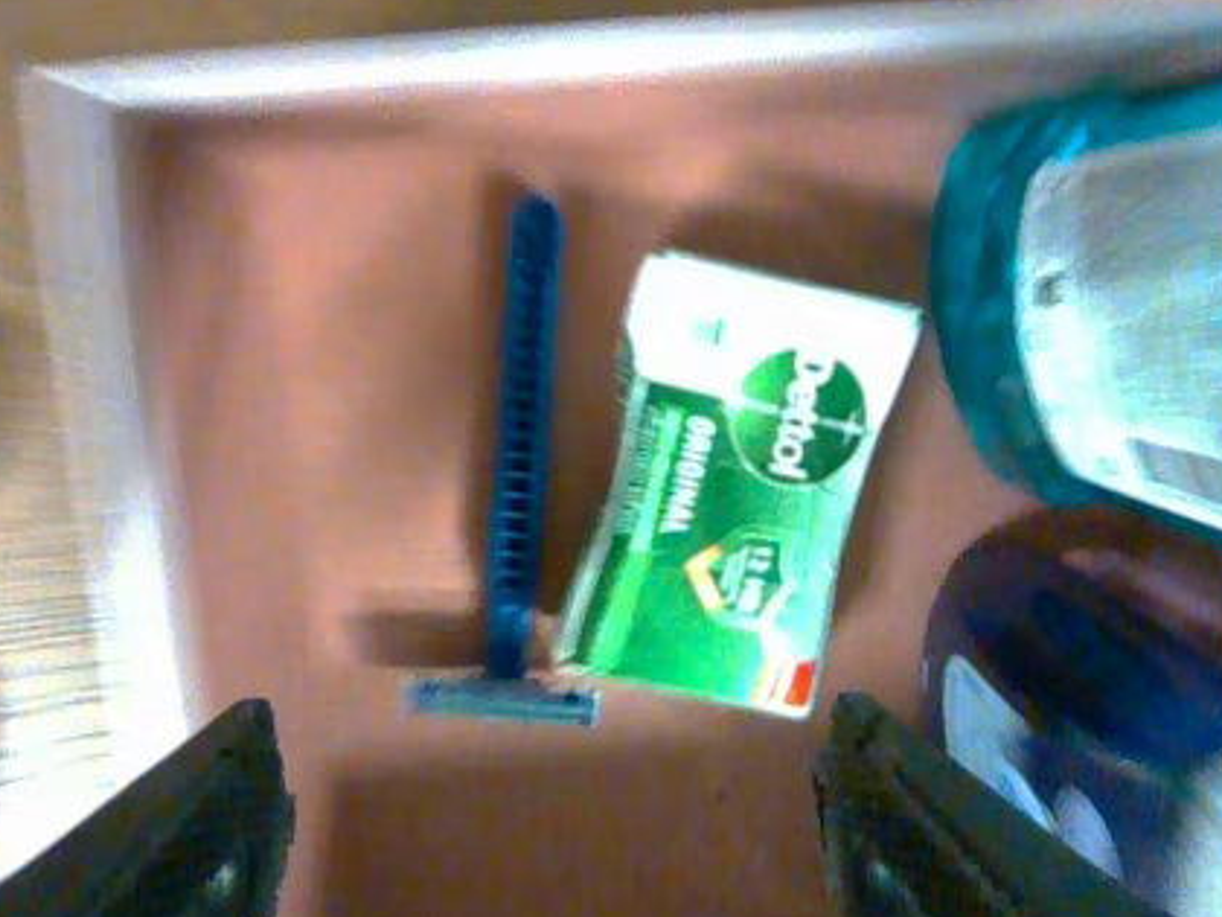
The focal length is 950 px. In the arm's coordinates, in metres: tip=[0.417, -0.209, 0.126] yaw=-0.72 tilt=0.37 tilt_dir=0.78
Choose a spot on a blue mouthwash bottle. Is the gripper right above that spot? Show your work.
Blue mouthwash bottle: pixel (1214, 237)
Spot straight below the gripper: (542, 520)
Gap right in the picture ≈ 0.087 m
Gap up in the picture ≈ 0.056 m
Picture right, in the arm's axes = (cos(yaw), sin(yaw)) = (cos(-0.72), sin(-0.72)) = (0.752, -0.659)
Picture up, in the arm's axes = (-sin(yaw), cos(yaw)) = (0.659, 0.752)
Move = gap right × picture right + gap up × picture up = 0.087 × (0.752, -0.659) + 0.056 × (0.659, 0.752) = (0.102, -0.015) m
New position = tip + move = (0.417, -0.209) + (0.102, -0.015) = (0.519, -0.224) m
Length of the move = √(0.102² + (-0.015)²) = 0.103 m
Lined up (within 0.02 m)? 0.103 ≥ 0.02, so no
